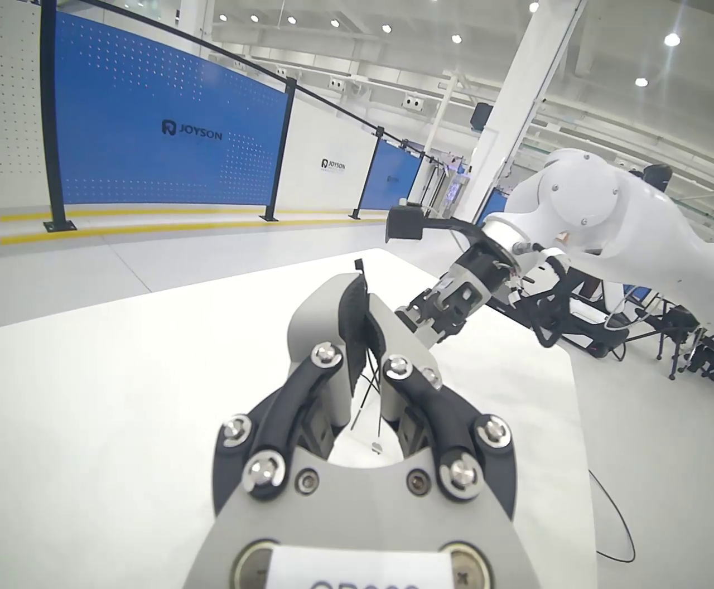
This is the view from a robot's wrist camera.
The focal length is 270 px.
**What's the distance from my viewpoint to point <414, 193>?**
4.382 meters

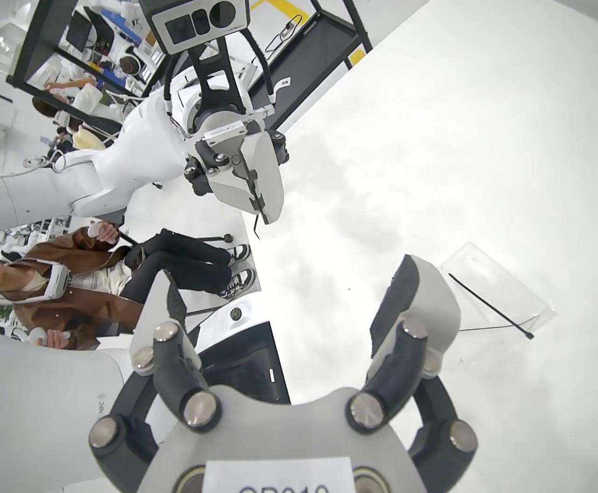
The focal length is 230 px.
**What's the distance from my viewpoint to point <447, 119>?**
0.298 meters

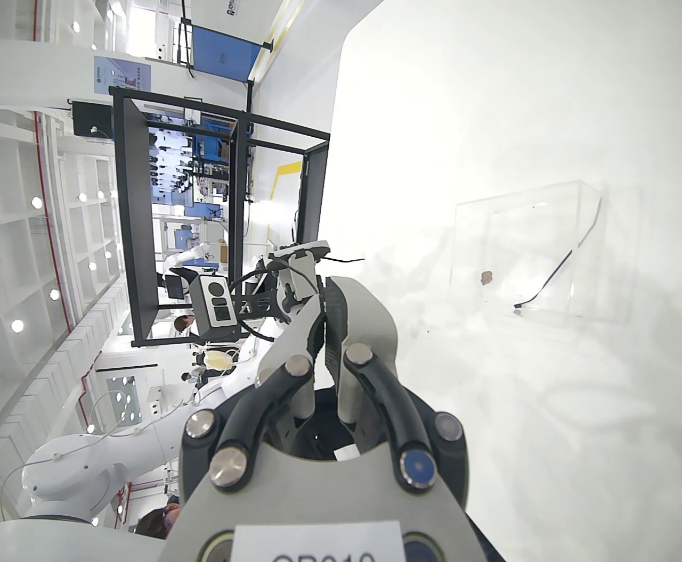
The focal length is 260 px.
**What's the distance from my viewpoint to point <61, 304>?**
3.718 meters

